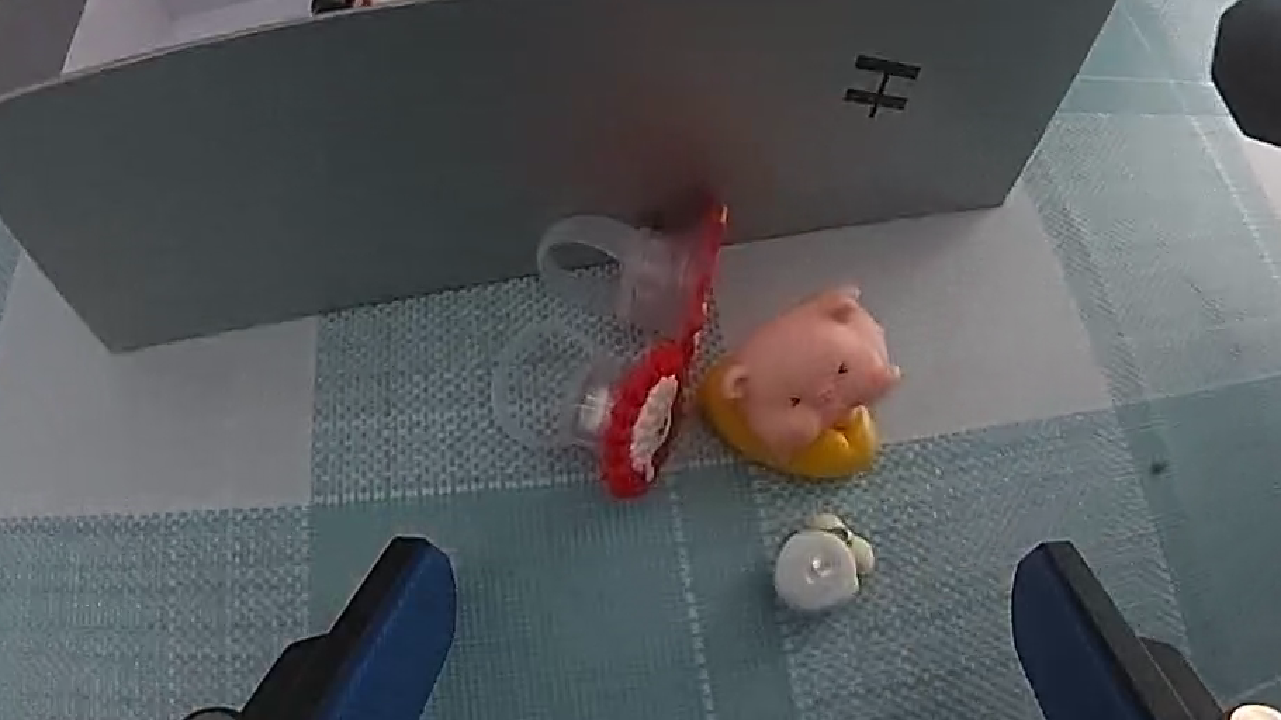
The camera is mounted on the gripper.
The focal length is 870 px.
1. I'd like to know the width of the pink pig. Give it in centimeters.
2.6 cm
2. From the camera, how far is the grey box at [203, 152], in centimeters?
10.2 cm
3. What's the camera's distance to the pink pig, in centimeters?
12.5 cm
